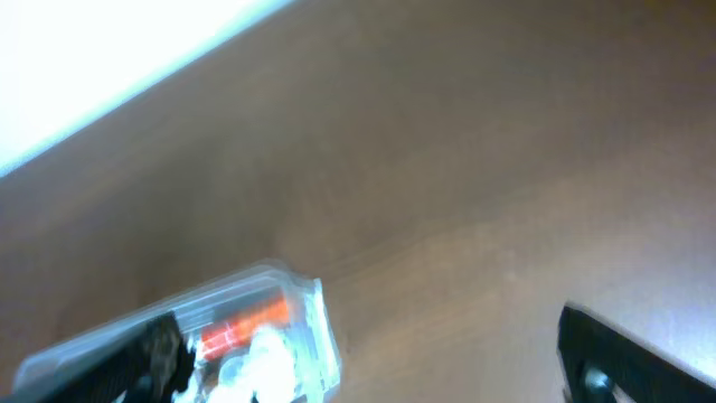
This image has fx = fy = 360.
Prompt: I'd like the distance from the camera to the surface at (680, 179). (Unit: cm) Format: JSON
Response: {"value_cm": 33.0}

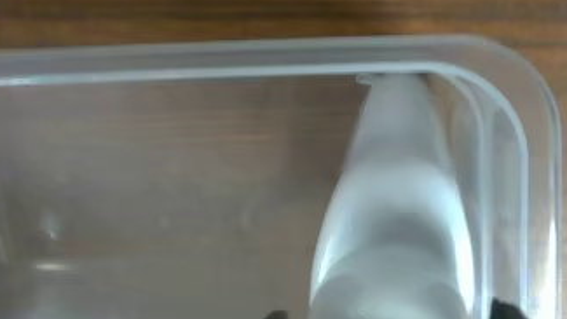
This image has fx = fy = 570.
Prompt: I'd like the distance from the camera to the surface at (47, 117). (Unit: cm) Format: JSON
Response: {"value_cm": 22.4}

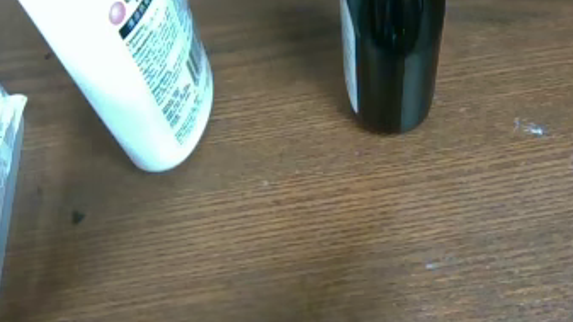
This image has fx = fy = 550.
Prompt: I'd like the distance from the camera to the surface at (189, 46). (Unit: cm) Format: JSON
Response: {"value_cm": 19.9}

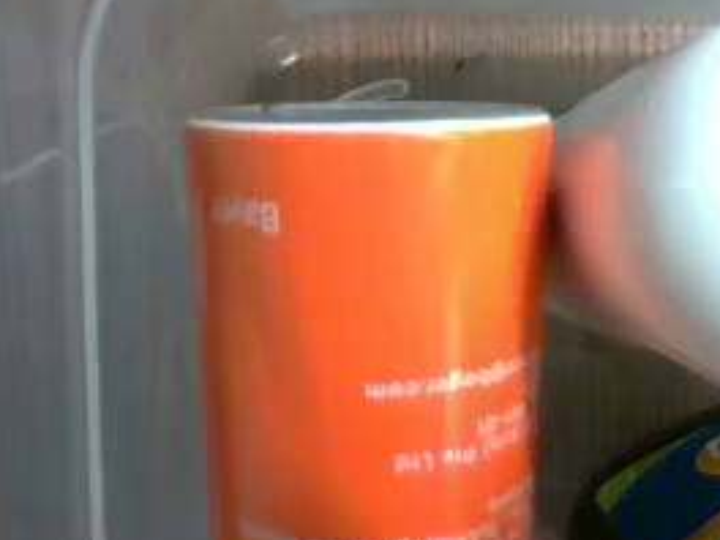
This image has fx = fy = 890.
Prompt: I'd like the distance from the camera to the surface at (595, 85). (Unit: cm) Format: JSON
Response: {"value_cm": 15.0}

